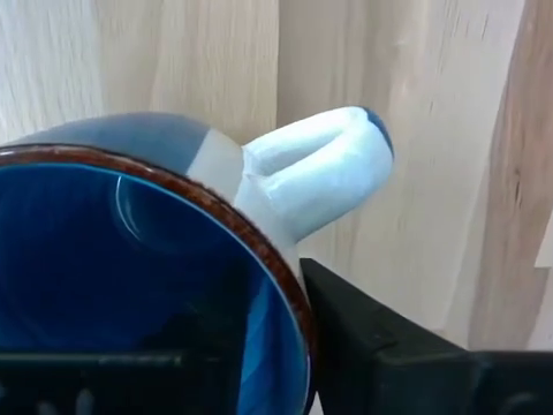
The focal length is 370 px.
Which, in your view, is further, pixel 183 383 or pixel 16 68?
pixel 16 68

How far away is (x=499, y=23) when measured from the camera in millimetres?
187

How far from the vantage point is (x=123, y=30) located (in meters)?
0.151

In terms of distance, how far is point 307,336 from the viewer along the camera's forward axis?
7.7 centimetres

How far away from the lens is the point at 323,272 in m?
0.095

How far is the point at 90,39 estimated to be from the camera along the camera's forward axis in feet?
0.512

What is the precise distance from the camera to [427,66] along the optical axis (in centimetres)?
19.2

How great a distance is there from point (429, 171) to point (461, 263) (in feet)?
0.210

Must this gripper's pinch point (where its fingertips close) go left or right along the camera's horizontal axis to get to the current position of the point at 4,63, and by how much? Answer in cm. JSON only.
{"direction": "left", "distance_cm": 13.1}

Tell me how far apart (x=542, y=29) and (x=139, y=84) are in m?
0.192

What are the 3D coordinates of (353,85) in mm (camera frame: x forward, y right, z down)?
(194, 38, -62)

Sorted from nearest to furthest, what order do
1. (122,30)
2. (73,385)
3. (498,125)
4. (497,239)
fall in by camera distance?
(73,385)
(122,30)
(498,125)
(497,239)

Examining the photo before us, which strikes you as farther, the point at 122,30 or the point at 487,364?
the point at 122,30

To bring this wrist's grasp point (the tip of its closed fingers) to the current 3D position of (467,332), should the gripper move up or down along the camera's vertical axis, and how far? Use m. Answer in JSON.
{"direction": "down", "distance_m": 0.061}

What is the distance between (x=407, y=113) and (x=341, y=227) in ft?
0.232

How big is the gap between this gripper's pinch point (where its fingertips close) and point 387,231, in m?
0.131

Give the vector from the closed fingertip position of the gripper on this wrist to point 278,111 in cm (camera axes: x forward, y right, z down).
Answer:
(8.6, 0.0, -7.0)

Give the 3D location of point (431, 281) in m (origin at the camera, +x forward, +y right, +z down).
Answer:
(0.237, 0.094, 0.046)

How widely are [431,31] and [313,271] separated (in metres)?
0.151

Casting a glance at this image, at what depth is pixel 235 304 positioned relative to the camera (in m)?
0.075

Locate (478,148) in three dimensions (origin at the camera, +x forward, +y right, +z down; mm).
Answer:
(209, 107, -32)

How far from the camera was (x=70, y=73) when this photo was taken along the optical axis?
164 millimetres

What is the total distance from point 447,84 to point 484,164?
0.049 meters

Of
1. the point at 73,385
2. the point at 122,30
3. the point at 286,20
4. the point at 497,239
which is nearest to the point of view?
the point at 73,385

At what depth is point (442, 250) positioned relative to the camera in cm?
23.0

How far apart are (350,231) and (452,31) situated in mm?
113

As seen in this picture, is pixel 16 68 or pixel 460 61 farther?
pixel 460 61
